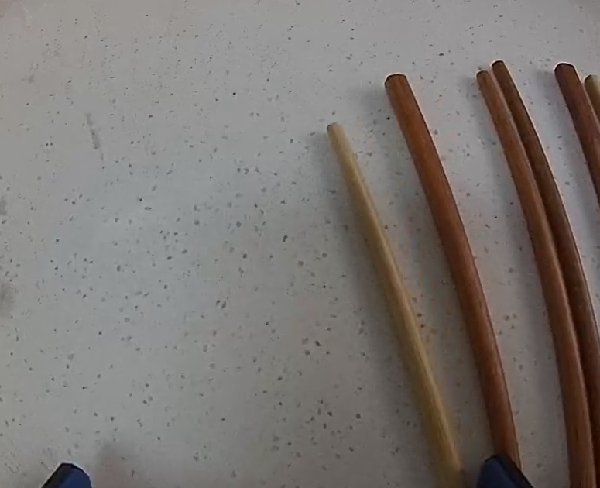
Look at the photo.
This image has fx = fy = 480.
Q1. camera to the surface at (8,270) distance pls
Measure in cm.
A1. 13.6 cm

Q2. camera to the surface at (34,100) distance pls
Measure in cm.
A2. 16.3 cm

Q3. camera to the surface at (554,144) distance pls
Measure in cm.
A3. 14.5 cm

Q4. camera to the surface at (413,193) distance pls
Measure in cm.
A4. 13.8 cm

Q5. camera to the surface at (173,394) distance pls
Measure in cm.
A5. 11.9 cm

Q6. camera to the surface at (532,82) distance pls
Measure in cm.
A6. 15.5 cm

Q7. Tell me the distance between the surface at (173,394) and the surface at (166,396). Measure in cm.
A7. 0.2 cm

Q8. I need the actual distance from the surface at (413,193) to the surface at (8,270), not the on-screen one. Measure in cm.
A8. 13.1 cm

